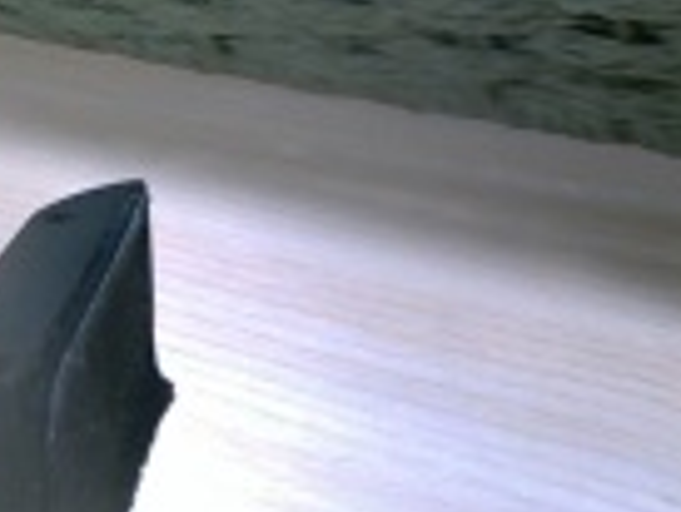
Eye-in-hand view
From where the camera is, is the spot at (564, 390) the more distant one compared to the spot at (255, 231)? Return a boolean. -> False
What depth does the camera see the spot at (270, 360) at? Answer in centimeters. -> 16.8 centimeters.
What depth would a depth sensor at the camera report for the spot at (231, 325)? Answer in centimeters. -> 17.3 centimeters.
